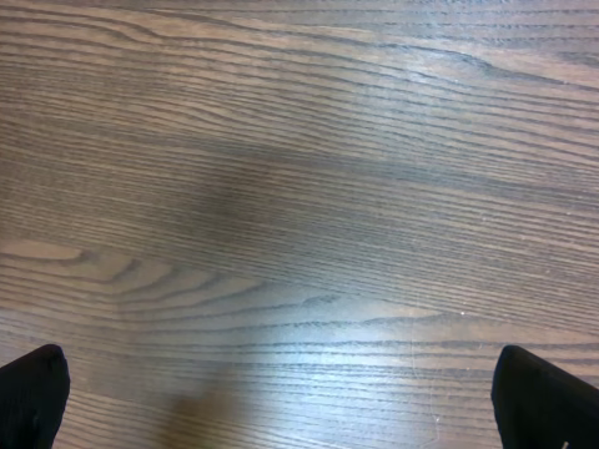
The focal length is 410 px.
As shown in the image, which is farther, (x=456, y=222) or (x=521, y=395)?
(x=456, y=222)

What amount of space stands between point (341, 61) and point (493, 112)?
0.094 meters

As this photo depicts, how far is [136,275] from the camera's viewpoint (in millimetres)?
288

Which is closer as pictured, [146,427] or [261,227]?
[261,227]

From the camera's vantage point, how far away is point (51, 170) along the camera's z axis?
27.4 centimetres

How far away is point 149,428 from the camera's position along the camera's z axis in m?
0.320

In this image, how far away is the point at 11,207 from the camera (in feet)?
0.932

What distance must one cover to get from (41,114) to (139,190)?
0.085 m

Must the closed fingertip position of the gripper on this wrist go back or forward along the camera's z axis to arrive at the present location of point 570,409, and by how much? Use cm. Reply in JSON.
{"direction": "back", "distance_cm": 2.5}

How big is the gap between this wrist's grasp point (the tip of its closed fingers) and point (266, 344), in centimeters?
20.5

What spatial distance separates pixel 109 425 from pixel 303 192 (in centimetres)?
25.4

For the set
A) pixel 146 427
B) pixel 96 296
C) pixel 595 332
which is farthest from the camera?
pixel 146 427

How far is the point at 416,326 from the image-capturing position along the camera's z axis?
0.916ft

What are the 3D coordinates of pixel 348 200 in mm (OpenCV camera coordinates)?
(31, -15, 262)

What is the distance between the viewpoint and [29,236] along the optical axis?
288mm

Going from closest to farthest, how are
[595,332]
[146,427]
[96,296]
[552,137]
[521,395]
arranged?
[521,395], [552,137], [595,332], [96,296], [146,427]

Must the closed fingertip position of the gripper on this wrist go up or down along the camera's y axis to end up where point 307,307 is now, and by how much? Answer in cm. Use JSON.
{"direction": "down", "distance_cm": 2.3}

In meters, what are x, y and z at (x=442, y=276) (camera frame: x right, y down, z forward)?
(0.092, 0.034, 0.269)

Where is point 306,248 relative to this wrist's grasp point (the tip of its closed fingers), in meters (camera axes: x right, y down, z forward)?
(0.011, -0.018, 0.178)

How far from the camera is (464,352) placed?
0.281 metres

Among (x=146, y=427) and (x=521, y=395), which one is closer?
(x=521, y=395)

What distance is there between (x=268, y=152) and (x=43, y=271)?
196mm

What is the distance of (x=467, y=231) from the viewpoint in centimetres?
26.1

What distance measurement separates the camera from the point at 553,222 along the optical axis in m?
0.256

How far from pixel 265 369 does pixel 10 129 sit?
0.820 feet

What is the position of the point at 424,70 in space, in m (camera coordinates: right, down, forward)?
(0.073, -0.090, 0.241)

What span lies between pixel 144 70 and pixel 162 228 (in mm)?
105
